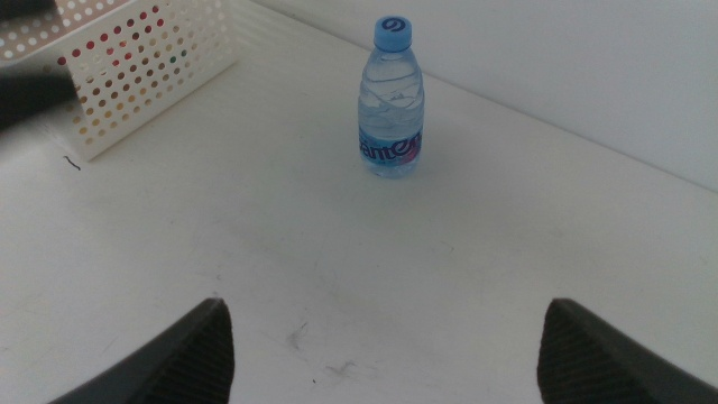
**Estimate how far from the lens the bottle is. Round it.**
About 46cm

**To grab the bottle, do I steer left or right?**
Right

